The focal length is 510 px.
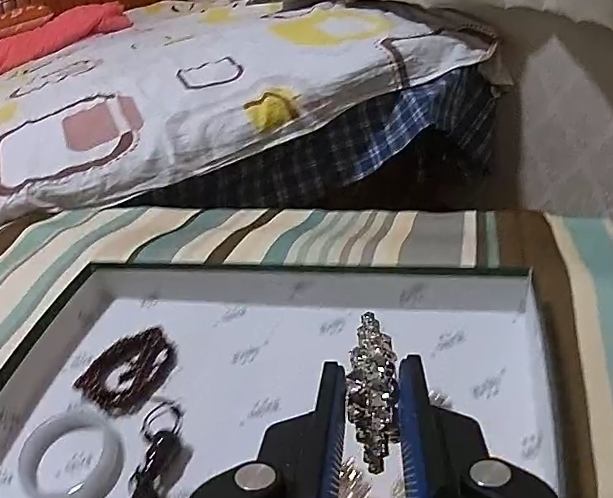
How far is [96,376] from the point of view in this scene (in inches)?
12.52

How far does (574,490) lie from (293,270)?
22.0 cm

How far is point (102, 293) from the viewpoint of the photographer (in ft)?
1.300

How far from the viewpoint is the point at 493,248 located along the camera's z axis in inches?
14.58

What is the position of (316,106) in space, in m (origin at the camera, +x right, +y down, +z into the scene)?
(0.013, -0.225, 0.787)

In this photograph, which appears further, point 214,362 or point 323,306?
point 323,306

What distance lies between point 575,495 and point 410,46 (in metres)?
0.811

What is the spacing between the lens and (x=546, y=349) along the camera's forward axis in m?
0.247

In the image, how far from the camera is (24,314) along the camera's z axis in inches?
15.81

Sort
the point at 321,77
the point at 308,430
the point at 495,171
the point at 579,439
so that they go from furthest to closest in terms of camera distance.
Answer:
the point at 495,171
the point at 321,77
the point at 579,439
the point at 308,430

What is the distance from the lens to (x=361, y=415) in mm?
115

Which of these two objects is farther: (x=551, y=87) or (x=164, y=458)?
(x=551, y=87)

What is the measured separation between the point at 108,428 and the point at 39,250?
0.294 metres

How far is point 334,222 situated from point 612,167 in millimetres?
599

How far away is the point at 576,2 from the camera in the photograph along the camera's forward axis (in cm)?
61.4

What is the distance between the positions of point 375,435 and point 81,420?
24.5 cm

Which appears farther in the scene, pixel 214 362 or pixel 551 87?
pixel 551 87

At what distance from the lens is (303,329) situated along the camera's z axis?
334mm

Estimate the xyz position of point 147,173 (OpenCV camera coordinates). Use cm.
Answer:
(-23.0, -10.6, 70.4)

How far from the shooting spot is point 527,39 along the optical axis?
0.823 meters

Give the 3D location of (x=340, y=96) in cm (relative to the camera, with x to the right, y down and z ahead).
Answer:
(5.2, -24.6, 79.8)

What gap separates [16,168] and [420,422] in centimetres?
76.7

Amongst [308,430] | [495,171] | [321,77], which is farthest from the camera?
[495,171]
